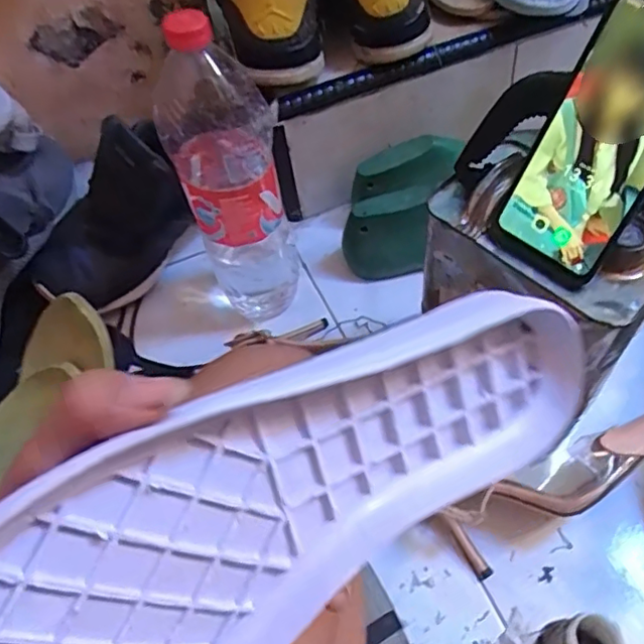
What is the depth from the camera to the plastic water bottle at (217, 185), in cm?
55.5
